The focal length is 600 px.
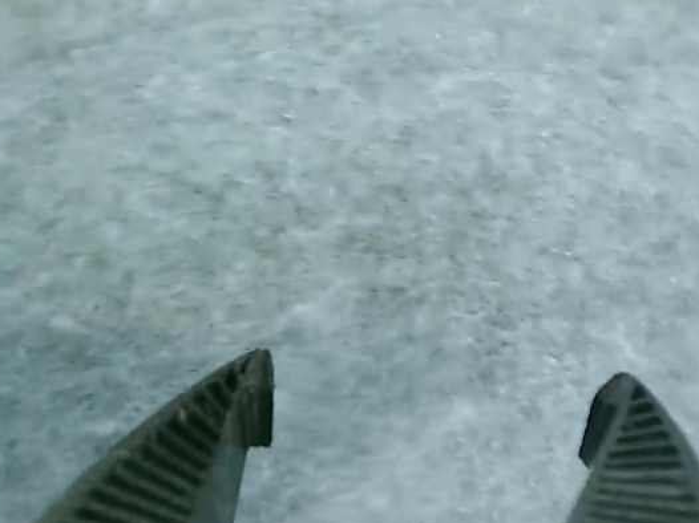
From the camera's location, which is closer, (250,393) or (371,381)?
(250,393)

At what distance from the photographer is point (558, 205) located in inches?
6.89

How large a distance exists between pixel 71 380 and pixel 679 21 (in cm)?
21.3

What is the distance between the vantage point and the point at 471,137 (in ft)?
0.588

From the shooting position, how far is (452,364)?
6.27 inches

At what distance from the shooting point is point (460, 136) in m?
0.179

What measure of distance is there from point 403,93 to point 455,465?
10.6 cm

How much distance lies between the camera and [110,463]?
0.089 metres

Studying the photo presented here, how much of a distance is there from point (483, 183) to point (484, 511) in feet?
0.288

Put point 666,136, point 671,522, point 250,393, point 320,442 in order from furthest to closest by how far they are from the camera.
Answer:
point 666,136 > point 320,442 > point 250,393 > point 671,522

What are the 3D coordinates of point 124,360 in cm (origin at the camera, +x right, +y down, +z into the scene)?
(-5.7, 2.5, 15.2)

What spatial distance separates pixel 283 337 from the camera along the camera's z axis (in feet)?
0.517

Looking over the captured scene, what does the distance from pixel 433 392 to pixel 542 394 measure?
2.8 centimetres

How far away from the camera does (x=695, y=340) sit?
167 millimetres

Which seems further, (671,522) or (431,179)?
(431,179)

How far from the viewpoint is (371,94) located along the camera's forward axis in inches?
7.13

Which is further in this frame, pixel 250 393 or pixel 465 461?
pixel 465 461

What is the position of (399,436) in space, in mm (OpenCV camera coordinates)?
(13, 44, 153)

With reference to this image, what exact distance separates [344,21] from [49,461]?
0.149 metres

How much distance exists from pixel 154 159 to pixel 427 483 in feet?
0.372

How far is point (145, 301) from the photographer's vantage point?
15.7 centimetres

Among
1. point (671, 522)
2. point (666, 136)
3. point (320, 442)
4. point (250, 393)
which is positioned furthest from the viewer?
point (666, 136)

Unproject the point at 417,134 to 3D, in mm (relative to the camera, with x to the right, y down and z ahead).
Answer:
(20, -37, 178)
